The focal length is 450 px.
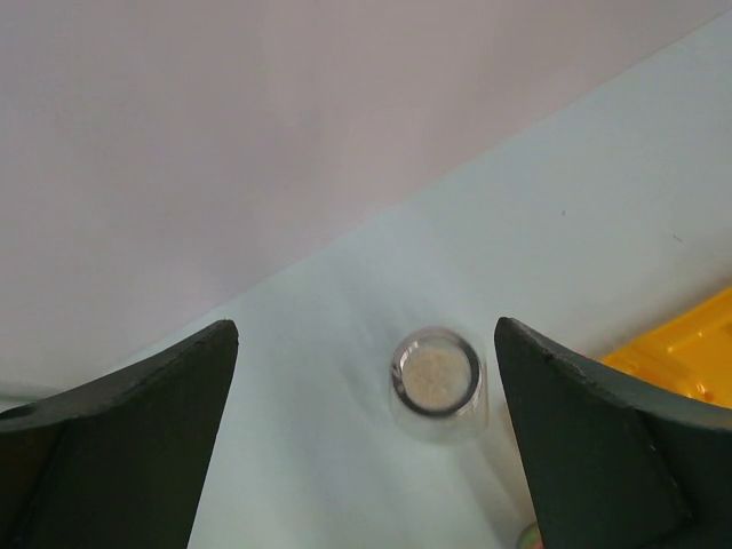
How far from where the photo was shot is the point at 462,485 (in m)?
0.399

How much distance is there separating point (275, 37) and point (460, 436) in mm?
356

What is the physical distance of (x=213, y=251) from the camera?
0.420 meters

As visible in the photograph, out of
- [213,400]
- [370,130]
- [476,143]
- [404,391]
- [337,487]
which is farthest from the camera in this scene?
[476,143]

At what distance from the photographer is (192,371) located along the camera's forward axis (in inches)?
4.46

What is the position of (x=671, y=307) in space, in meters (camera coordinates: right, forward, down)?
(0.281, 0.412, 0.027)

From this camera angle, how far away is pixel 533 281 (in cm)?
44.6

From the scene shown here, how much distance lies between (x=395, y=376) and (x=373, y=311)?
0.133 metres

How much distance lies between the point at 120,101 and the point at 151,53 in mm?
36

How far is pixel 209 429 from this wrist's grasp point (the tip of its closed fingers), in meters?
0.055

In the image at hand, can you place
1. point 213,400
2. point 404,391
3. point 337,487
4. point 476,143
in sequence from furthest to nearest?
point 476,143 → point 337,487 → point 404,391 → point 213,400

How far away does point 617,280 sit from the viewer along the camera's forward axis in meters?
0.429

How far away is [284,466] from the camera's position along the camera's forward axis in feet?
1.435

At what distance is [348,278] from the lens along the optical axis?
19.20 inches

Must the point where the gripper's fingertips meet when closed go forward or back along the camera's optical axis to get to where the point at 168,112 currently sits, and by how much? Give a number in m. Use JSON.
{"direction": "forward", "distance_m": 0.133}

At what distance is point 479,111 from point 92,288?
0.389 metres

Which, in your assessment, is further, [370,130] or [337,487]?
[337,487]

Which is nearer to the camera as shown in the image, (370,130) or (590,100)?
(370,130)

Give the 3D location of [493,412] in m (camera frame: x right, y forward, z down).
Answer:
(0.115, 0.413, 0.125)

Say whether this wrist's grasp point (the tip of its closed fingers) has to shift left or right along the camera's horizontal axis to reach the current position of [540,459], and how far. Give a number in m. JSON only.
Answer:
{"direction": "right", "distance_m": 0.045}

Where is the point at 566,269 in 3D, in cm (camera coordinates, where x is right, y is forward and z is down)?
(19.6, 44.3, -0.9)

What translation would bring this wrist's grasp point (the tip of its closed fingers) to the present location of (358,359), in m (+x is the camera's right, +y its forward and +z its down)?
(-0.010, 0.307, 0.066)

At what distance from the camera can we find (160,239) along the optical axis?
37.6cm

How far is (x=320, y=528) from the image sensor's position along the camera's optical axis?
1.351 feet

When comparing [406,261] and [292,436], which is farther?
[406,261]

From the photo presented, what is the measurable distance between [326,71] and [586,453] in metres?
0.293

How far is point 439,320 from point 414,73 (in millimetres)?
231
